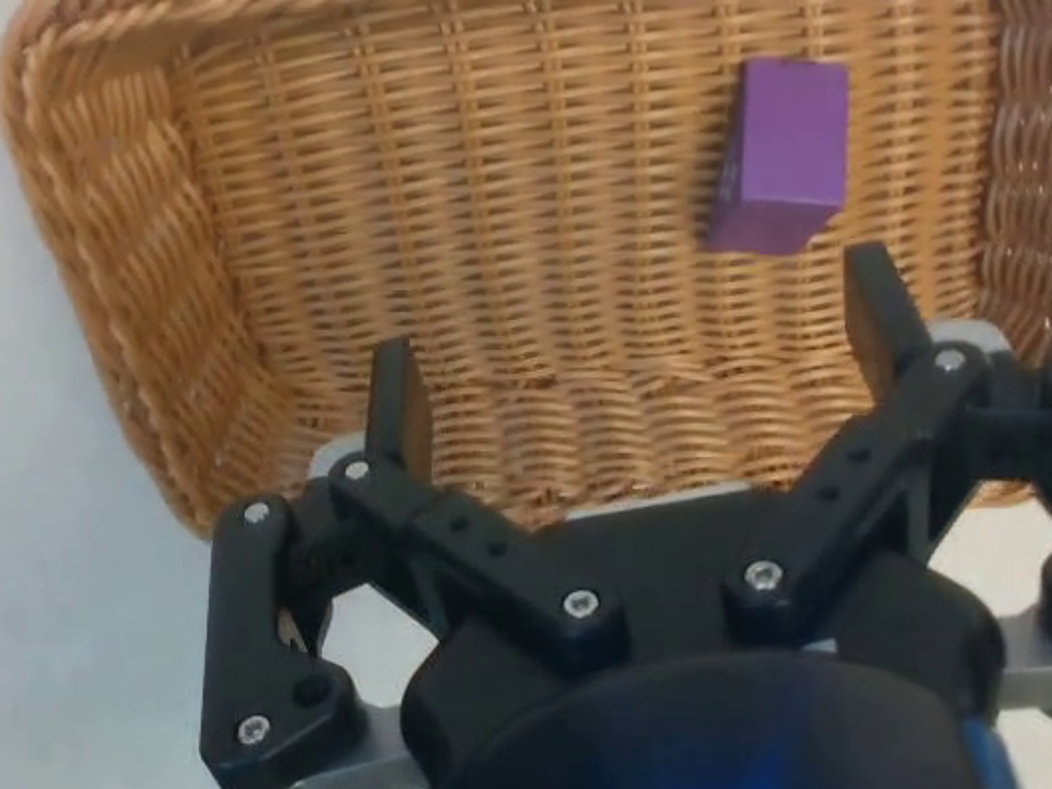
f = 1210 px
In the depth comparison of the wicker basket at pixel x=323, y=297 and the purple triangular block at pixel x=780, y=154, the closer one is the purple triangular block.
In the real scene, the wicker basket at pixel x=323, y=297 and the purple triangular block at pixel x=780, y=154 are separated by 150 mm, point to point.
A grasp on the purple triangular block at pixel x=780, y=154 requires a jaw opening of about 33 mm.
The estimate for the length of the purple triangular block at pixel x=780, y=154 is 59 mm.
